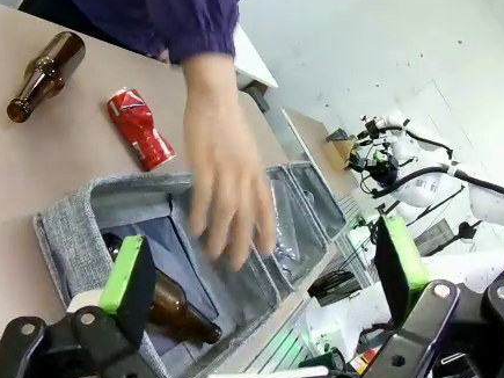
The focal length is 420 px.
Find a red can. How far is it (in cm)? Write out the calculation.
Pixel: (140, 129)
Edge pixels: (117, 92), (161, 164)
Apparent size = sqrt((161 - 117)^2 + (164 - 92)^2) = 84 px
Actual size ≈ 12.7 cm
Distance = focal length * actual size / apparent size = 420 * 12.7 / 84 = 63.5 cm
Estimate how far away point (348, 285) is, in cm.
233.1
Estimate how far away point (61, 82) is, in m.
0.51
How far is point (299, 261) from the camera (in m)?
0.76
